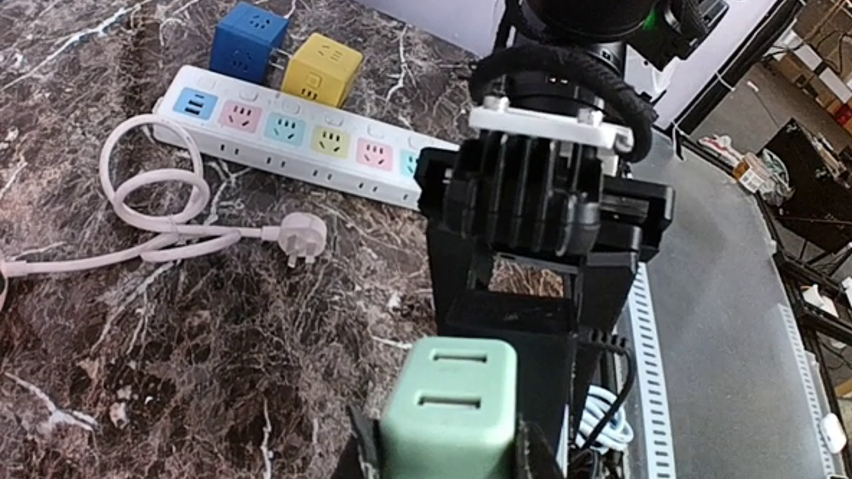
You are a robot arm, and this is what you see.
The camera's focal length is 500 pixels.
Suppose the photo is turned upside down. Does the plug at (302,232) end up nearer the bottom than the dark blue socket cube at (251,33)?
No.
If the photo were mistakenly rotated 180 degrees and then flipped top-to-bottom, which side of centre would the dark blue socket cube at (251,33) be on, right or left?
Right.
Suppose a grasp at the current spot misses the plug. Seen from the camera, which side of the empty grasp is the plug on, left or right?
Left.
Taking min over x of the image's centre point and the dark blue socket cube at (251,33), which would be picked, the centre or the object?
The object.
